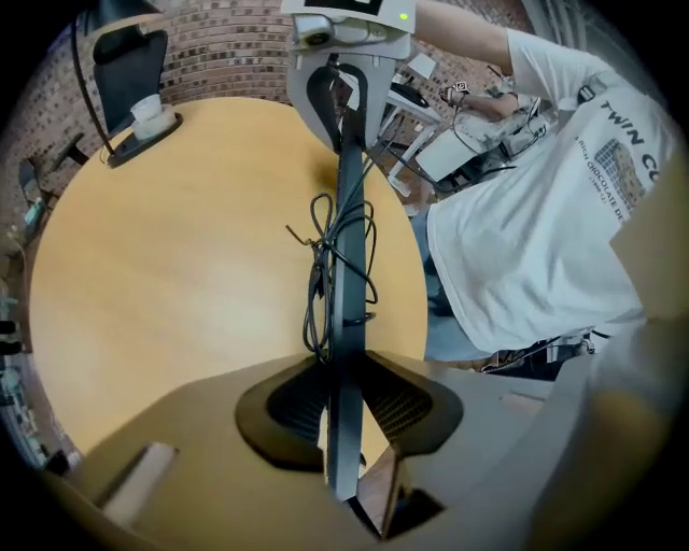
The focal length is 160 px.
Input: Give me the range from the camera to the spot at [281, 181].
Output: Approximately 25.3 cm
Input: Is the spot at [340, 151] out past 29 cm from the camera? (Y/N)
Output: N
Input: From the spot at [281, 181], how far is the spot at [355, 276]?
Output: Approximately 24.2 cm
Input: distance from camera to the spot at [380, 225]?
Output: Approximately 29.9 cm
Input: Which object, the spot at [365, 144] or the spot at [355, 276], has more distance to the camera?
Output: The spot at [365, 144]
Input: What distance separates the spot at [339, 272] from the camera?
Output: Approximately 11.5 cm
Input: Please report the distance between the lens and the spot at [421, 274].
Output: Approximately 30.3 cm
